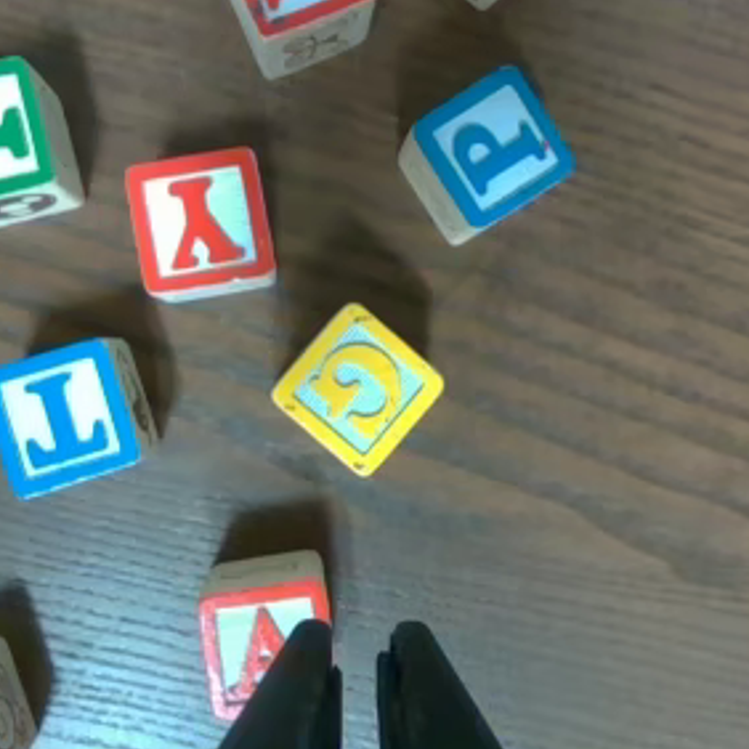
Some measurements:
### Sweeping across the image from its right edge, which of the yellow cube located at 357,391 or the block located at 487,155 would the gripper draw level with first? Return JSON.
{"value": "the block"}

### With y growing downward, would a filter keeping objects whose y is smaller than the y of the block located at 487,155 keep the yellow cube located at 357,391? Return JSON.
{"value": "no"}

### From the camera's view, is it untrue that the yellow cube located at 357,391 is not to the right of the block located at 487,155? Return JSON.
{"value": "no"}

